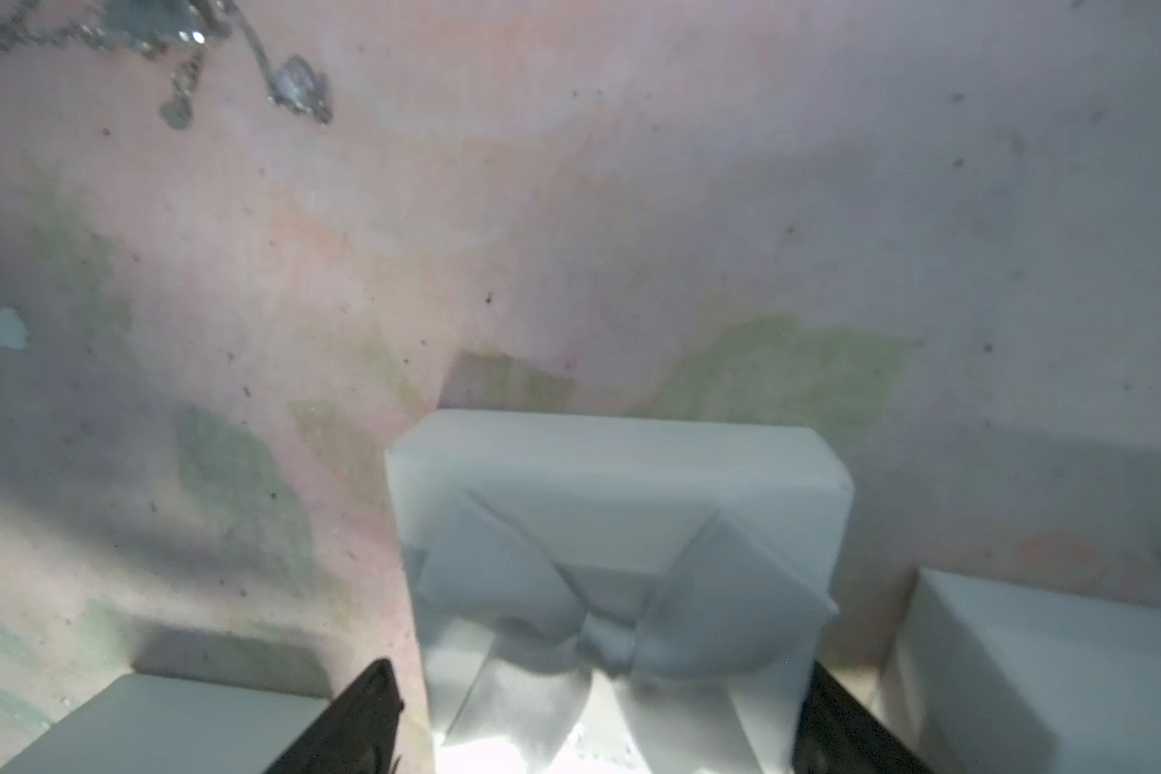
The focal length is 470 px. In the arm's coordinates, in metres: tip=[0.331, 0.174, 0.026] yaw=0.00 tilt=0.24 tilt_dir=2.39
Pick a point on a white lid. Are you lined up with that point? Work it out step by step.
White lid: at (618, 524)
Where the gripper would land: (581, 675)
Gap right in the picture ≈ 0.007 m
Gap up in the picture ≈ 0.039 m
Picture right, in the arm's axes = (cos(yaw), sin(yaw)) = (cos(0.00), sin(0.00)) = (1.000, 0.000)
Picture up, in the arm's axes = (-sin(yaw), cos(yaw)) = (0.000, 1.000)
Move = gap right × picture right + gap up × picture up = 0.007 × (1.000, 0.000) + 0.039 × (0.000, 1.000) = (0.007, 0.039) m
New position = tip + move = (0.331, 0.174) + (0.007, 0.039) = (0.338, 0.213) m
Length of the move = √(0.007² + 0.039²) = 0.040 m
Lined up (within 0.02 m)? 0.040 ≥ 0.02, so no
